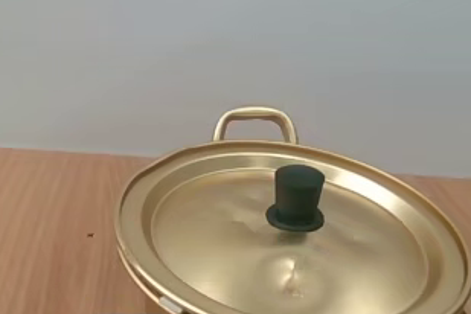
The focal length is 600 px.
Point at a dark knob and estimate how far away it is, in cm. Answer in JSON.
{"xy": [293, 212], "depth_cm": 27.6}
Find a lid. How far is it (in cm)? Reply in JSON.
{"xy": [269, 256], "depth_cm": 26.2}
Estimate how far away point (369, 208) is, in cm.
31.4
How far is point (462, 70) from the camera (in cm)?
45.9
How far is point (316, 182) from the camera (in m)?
0.272
